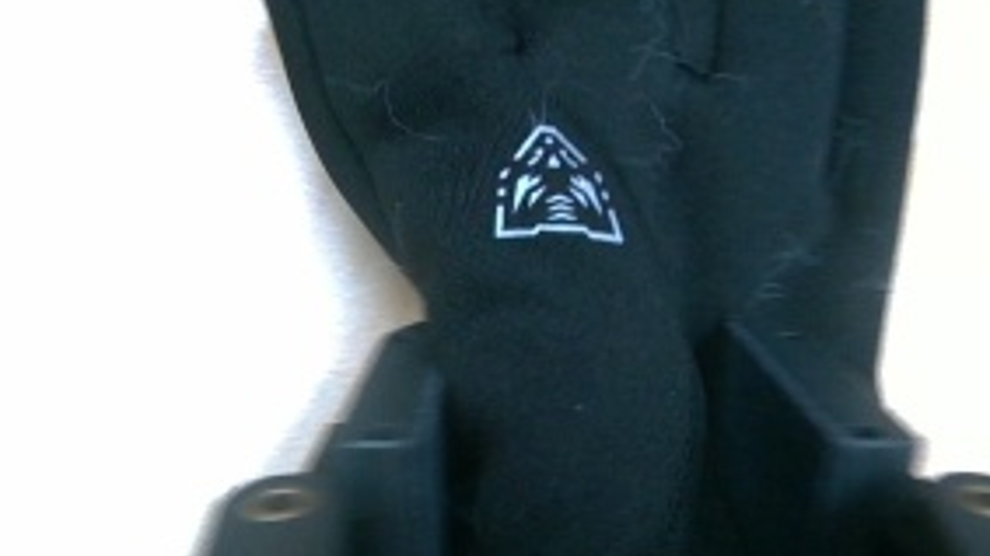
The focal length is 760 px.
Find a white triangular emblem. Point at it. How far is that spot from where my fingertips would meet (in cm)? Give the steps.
Where the fingertips would meet: at (607, 409), depth: about 11.2 cm
White triangular emblem: at (557, 187), depth: about 9.3 cm
Ahead = object depth - fingertip depth = 9.3 - 11.2 = -1.9 cm
Right of the fingertips: about -0.8 cm
Down from the fingertips: about -2.7 cm
Total distance = sqrt(ahead^2 + right^2 + down^2) = sqrt((-1.9)^2 + (-0.8)^2 + (-2.7)^2) = 3.4 cm
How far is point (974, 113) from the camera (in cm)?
14.5
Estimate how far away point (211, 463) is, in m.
0.10
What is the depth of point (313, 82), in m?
0.10
